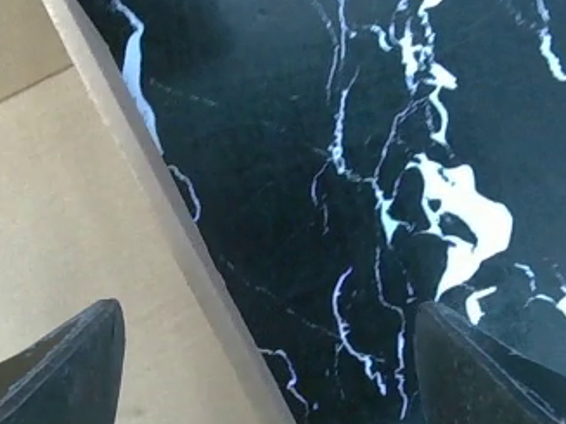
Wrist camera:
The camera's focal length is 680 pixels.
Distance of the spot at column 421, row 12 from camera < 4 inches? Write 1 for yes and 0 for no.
0

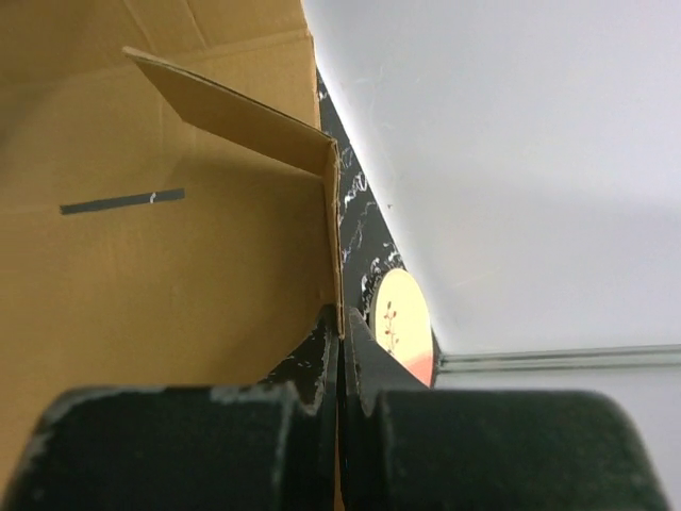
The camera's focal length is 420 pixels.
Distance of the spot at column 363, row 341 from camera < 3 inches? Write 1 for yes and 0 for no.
0

